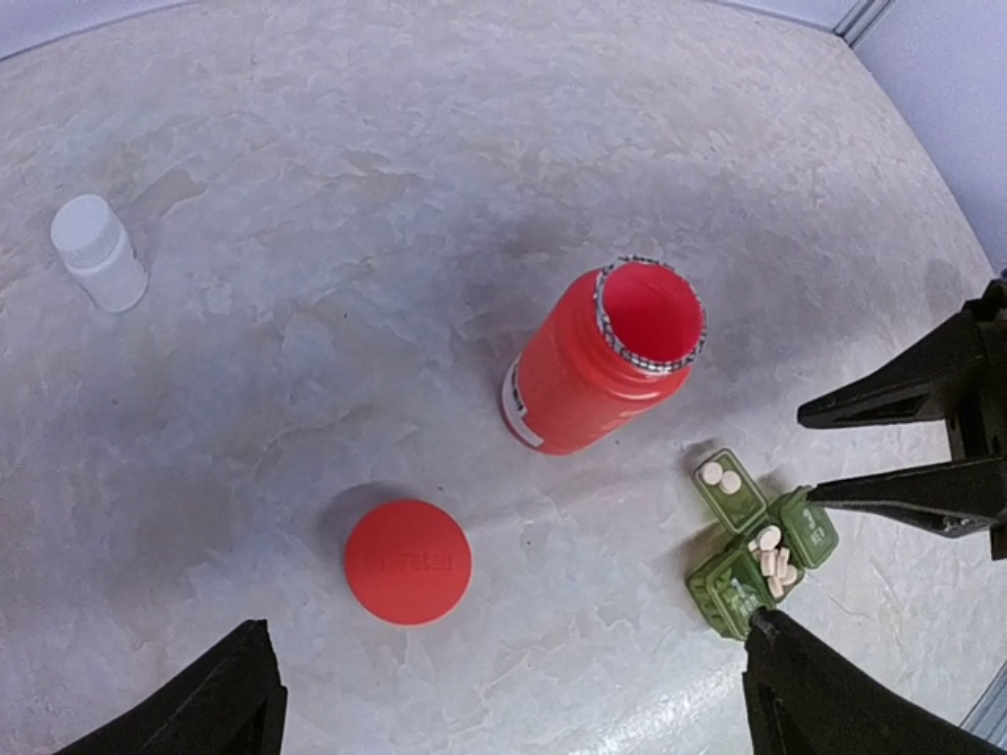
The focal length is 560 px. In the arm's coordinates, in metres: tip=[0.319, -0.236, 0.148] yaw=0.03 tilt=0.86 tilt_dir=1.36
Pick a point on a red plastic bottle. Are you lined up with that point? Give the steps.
Red plastic bottle: at (617, 345)
Spot straight below the gripper: (428, 617)
Error right in the image ≈ 0.045 m
Error up in the image ≈ 0.083 m
Image right, in the arm's axes = (cos(yaw), sin(yaw)) = (cos(0.03), sin(0.03)) = (1.000, 0.030)
Image up, in the arm's axes = (-sin(yaw), cos(yaw)) = (-0.030, 1.000)
Move = error right × image right + error up × image up = 0.045 × (1.000, 0.030) + 0.083 × (-0.030, 1.000) = (0.043, 0.084) m
Target = tip + move = (0.319, -0.236) + (0.043, 0.084) = (0.362, -0.152) m
Length of the move = √(0.043² + 0.084²) = 0.094 m
Lined up (within 0.02 m)? 0.094 ≥ 0.02, so no
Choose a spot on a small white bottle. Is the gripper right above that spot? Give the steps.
Small white bottle: at (88, 236)
Spot straight below the gripper: (428, 617)
Error right in the image ≈ -0.155 m
Error up in the image ≈ 0.135 m
Image right, in the arm's axes = (cos(yaw), sin(yaw)) = (cos(0.03), sin(0.03)) = (1.000, 0.030)
Image up, in the arm's axes = (-sin(yaw), cos(yaw)) = (-0.030, 1.000)
Move = error right × image right + error up × image up = -0.155 × (1.000, 0.030) + 0.135 × (-0.030, 1.000) = (-0.159, 0.130) m
Target = tip + move = (0.319, -0.236) + (-0.159, 0.130) = (0.160, -0.106) m
Length of the move = √((-0.159)² + 0.130²) = 0.205 m
Lined up (within 0.02 m)? 0.205 ≥ 0.02, so no
